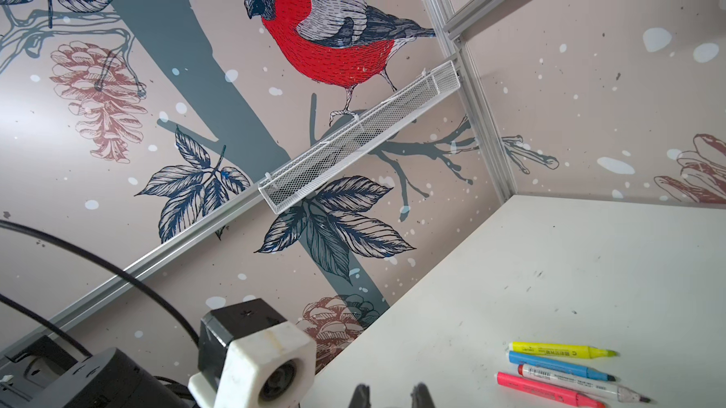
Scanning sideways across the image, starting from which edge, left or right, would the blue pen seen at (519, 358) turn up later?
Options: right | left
left
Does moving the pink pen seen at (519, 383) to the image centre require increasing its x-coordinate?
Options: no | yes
no
